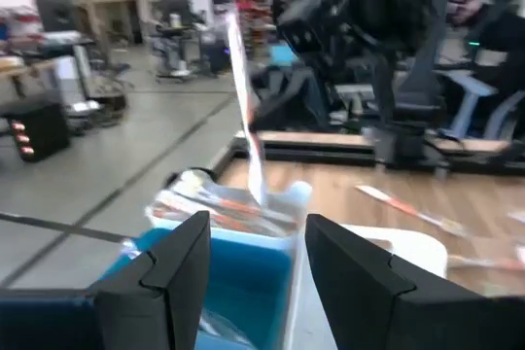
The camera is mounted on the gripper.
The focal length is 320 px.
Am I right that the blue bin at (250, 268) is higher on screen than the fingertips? no
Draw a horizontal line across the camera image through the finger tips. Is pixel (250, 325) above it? no
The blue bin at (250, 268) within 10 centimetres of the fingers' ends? no
